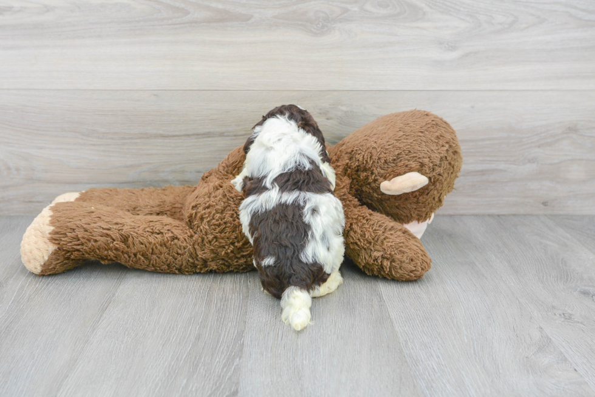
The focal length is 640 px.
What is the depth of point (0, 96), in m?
1.000
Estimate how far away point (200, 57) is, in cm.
98.1
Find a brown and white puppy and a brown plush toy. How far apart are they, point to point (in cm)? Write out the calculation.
Brown and white puppy: pixel (291, 210), depth ~ 79.1 cm
Brown plush toy: pixel (212, 225), depth ~ 84.9 cm
Offset across the image ~ 10.8 cm
Depth offset = 84.9 - 79.1 = 5.8 cm
Straight-line distance = sqrt(offset across the image**2 + depth offset**2) = sqrt(10.8**2 + 5.8**2) = 12.3 cm
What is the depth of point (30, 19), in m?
0.965
